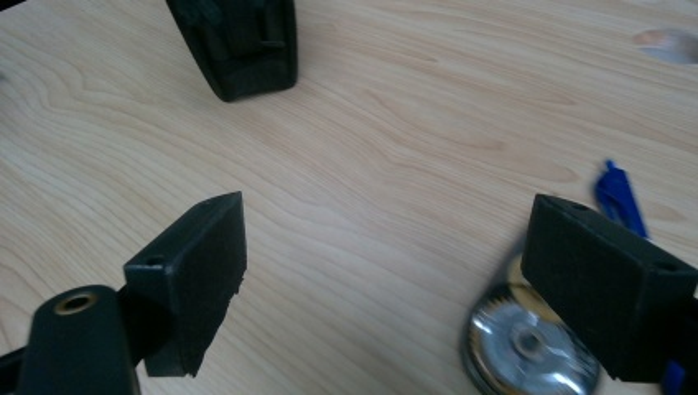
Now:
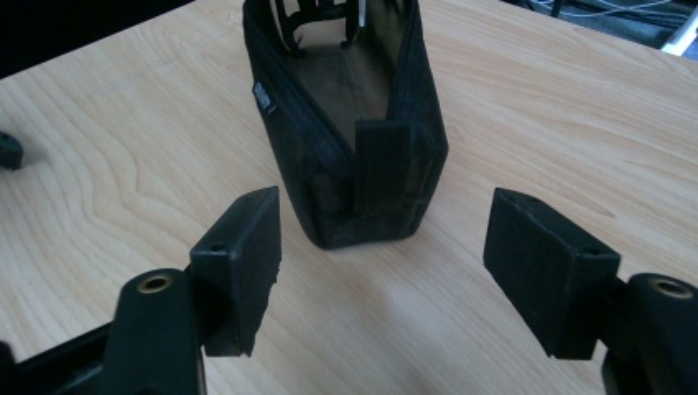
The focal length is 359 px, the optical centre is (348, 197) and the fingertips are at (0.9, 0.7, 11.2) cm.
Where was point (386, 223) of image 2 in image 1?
[267, 75]
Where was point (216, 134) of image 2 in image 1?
[145, 48]
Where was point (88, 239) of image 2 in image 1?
[48, 120]
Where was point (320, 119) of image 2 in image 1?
out of view
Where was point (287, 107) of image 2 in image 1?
out of view
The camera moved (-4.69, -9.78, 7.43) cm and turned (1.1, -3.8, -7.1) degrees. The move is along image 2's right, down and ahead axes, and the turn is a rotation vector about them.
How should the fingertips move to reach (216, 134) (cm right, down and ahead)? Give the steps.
In image 1: (145, 48)
Lens distortion: small
Corrected for the turn = (145, 48) rotated by (-1.1, 3.8, 7.1) degrees = (195, 39)
Shift in y = 39 − 134 = -95 px
Pixels from centre = 39 − 197 = -158 px
Depth = (focal length × move down − pixels from centre × move ahead) ÷ shift = (359 × (-9.78) − (-158) × 7.43) ÷ (-95) = (-3511.02 − (-1173.94)) ÷ (-95) = -2337.08 ÷ (-95) = 24.6 cm
Right of the camera = (x − centre x) × depth ÷ focal length = (216 − 348) × 24.6 ÷ 359 = -9.0 cm
Down from the camera = (y − centre y) × depth ÷ focal length = (134 − 197) × 24.6 ÷ 359 = -4.3 cm
From the fingertips = (right, down, depth) − fingertips = (-9.0, -4.3, 24.6) − (0.9, 0.7, 11.2) = (-9.9, -5.0, 13.4) cm
Between the fingers? no
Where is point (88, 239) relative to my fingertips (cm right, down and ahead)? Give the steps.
In image 1: (48, 120)
Lens distortion: small
Corrected for the turn = (48, 120) rotated by (-1.1, 3.8, 7.1) degrees = (98, 98)
Shift in y = 98 − 239 = -141 px
Pixels from centre = 98 − 197 = -99 px
Depth = (focal length × move down − pixels from centre × move ahead) ÷ shift = (359 × (-9.78) − (-99) × 7.43) ÷ (-141) = (-3511.02 − (-735.57)) ÷ (-141) = -2775.45 ÷ (-141) = 19.7 cm
Right of the camera ≈ -14.5 cm
Down from the camera ≈ 2.3 cm
From the fingertips = (right, down, depth) − fingertips = (-14.5, 2.3, 19.7) − (0.9, 0.7, 11.2) = (-15.4, 1.6, 8.5) cm
Between the fingers? no
